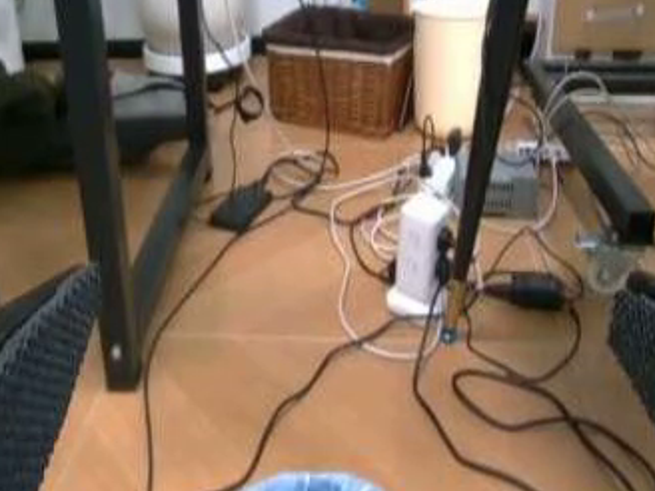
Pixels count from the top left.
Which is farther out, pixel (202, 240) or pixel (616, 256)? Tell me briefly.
Comparing pixel (202, 240) with pixel (616, 256), the object at greater depth is pixel (202, 240).
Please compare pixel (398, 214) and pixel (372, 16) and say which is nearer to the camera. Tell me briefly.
Of pixel (398, 214) and pixel (372, 16), the lower depth value goes to pixel (398, 214).
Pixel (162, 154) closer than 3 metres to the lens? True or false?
True
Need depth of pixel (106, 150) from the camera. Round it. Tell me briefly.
Looking through the camera, pixel (106, 150) is about 0.9 metres away.
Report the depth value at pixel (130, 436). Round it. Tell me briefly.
In camera coordinates, pixel (130, 436) has a depth of 1.0 metres.
